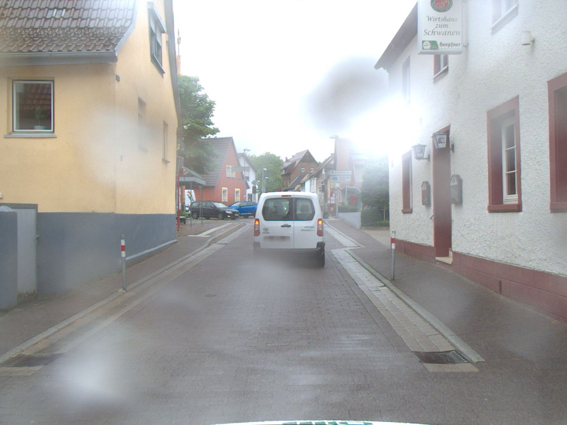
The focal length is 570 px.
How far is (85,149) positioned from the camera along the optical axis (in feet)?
40.9

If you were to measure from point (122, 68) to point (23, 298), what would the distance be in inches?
222

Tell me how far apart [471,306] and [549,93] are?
9.79 feet

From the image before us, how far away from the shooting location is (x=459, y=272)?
11.3m

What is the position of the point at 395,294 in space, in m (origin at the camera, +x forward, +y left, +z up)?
(9.81, -1.93, -1.35)

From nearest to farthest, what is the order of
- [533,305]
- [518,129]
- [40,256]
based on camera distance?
[533,305] → [518,129] → [40,256]

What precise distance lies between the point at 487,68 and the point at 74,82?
845 centimetres

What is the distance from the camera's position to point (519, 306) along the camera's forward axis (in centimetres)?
799

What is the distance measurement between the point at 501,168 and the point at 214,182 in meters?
50.2

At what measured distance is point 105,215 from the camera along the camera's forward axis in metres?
11.9

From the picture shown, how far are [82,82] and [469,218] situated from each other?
8.48 metres

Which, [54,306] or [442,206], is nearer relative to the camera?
[54,306]

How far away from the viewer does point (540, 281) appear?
25.3 feet

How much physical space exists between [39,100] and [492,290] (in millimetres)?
12151

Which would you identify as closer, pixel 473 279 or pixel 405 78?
pixel 473 279

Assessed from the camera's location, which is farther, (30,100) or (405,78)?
(405,78)

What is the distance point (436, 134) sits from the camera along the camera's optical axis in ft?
43.0

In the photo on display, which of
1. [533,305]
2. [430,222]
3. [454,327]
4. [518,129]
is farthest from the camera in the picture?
[430,222]

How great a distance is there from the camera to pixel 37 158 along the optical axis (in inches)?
489

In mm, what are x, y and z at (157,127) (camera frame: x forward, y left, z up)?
(16790, 3680, 2368)

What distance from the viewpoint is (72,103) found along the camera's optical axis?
12.5 meters

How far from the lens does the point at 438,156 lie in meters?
12.9

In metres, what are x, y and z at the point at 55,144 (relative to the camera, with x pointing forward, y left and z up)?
(12.44, 4.91, 1.39)
